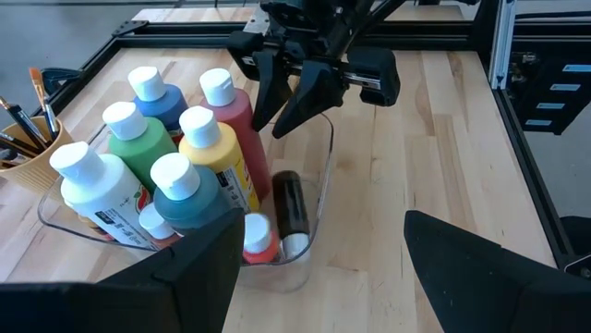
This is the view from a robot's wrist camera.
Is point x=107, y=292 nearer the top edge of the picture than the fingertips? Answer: No.
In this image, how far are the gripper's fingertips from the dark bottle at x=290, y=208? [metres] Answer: 0.221m.
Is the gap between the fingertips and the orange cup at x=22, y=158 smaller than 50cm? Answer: Yes
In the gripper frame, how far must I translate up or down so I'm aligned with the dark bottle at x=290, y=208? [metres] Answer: Down by 0.097m.
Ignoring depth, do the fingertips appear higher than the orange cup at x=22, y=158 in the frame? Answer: No.
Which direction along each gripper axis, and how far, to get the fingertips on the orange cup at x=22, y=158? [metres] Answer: Left by 0.290m, down by 0.037m and forward by 0.188m.
